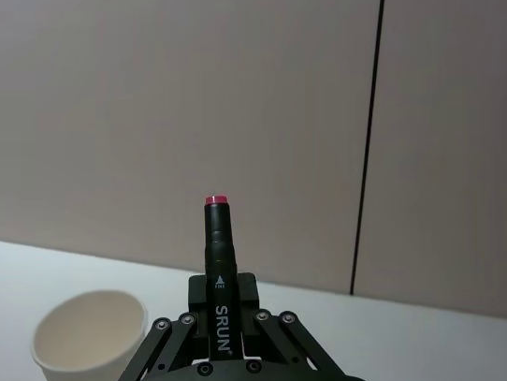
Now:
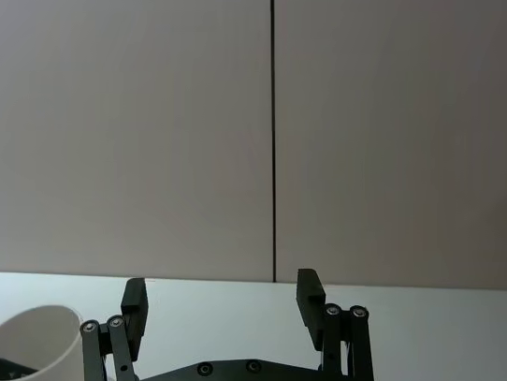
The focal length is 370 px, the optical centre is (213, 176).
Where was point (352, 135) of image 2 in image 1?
[430, 58]
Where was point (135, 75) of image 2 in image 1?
out of view
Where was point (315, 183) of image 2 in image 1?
[377, 117]
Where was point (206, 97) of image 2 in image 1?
[257, 9]
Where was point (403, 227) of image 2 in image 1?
[478, 175]
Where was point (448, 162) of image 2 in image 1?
out of view
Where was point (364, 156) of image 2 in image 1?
[441, 86]
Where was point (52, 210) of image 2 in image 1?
[81, 140]
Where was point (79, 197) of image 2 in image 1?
[110, 127]
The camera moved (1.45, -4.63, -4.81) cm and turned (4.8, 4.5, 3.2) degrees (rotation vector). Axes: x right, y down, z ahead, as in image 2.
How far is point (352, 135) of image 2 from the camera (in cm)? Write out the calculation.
In image 1: (430, 58)
Lens distortion: small
With the camera's turn undone = (430, 58) rotated by (-4.8, -4.5, -3.2) degrees = (383, 85)
Disparity in y = 85 - 135 = -50 px
Pixels from centre = 85 - 176 = -91 px
Depth = (focal length × move down - pixels from centre × move ahead) / disparity = (370 × (-4.63) - (-91) × (-4.81)) / (-50) = (-1713.1 - 437.71) / (-50) = -2150.81 / (-50) = 43.0 cm
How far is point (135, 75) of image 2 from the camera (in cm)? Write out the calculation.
In image 1: out of view, so can't triangulate
Estimated depth ≈ 44.1 cm
